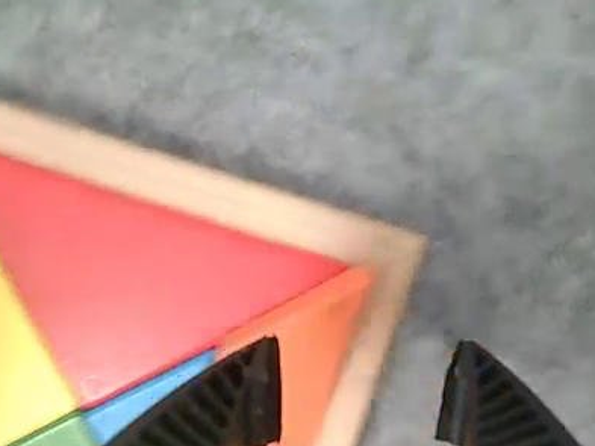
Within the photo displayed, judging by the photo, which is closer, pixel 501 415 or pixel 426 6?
pixel 501 415

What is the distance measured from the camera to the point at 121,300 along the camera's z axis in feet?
0.498

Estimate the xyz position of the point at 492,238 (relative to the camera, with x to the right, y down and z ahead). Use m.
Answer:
(0.044, 0.003, 0.152)

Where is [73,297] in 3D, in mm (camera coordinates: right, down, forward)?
(-49, 16, 152)

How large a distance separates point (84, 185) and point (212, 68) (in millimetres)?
38

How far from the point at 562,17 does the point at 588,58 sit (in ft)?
0.034

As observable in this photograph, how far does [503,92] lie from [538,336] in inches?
2.19

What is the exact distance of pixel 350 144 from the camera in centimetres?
15.4

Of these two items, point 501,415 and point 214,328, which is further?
point 214,328

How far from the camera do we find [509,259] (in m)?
0.152

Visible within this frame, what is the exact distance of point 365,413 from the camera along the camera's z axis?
0.510 feet

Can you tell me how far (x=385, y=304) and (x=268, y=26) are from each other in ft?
0.219

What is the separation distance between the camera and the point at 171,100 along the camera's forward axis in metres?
0.157

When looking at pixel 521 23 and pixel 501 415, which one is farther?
pixel 521 23

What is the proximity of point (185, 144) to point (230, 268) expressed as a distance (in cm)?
3.1

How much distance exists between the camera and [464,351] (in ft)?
0.408

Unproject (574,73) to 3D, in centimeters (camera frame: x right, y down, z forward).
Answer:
(6.1, -3.3, 14.8)

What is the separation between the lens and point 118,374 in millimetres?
153

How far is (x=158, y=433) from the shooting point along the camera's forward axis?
100mm

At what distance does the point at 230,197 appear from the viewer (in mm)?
148
